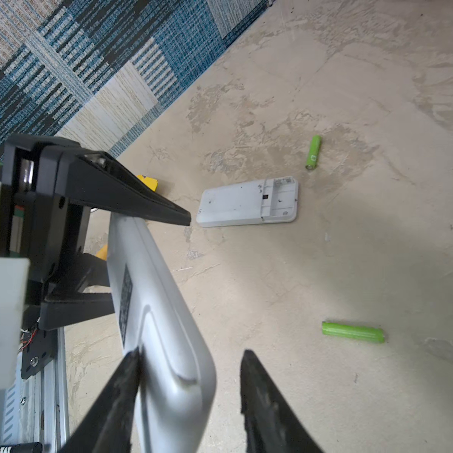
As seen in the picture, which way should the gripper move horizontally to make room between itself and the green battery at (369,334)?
left

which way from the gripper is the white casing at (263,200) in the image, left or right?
right

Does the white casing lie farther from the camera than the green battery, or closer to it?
farther

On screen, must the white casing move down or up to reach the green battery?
down

